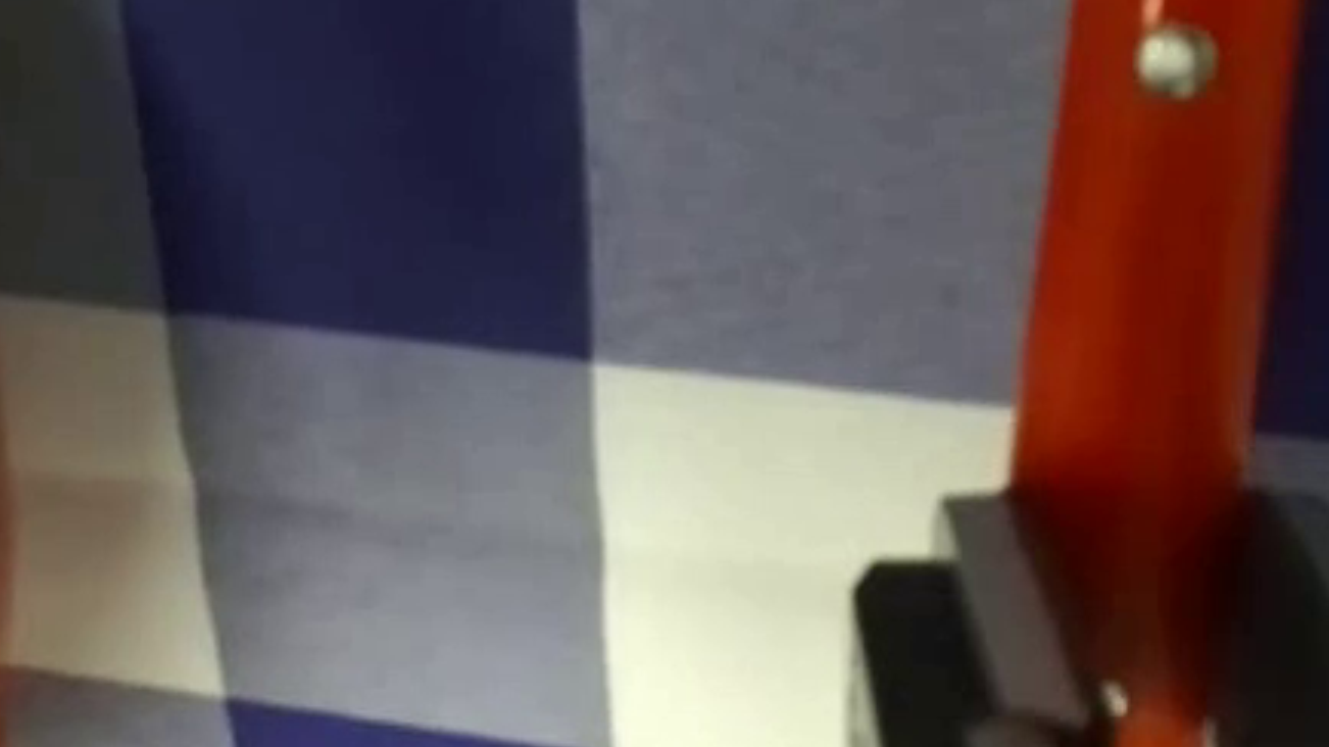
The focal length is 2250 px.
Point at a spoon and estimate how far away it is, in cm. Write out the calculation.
Location: (1192, 4)
Edges: (1067, 37), (1298, 66)
Span in pixels = sqrt((1298 - 1067)^2 + (66 - 37)^2) = 233 px
Real span: about 1.6 cm
Depth = focal length * real span / span in pixels = 2250 * 1.6 / 233 = 15.5 cm
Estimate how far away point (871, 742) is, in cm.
14.8
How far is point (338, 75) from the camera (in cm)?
19.0
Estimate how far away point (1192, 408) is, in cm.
15.9
